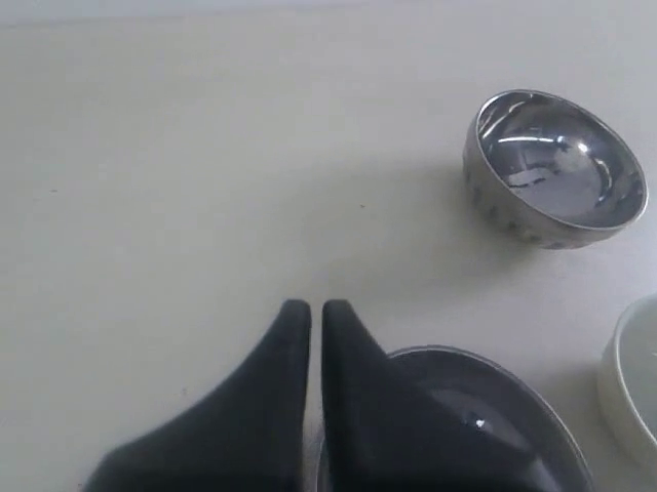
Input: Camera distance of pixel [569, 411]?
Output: ~31.9 centimeters
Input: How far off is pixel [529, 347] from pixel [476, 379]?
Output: ~8.3 centimeters
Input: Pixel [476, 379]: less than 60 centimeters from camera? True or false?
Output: True
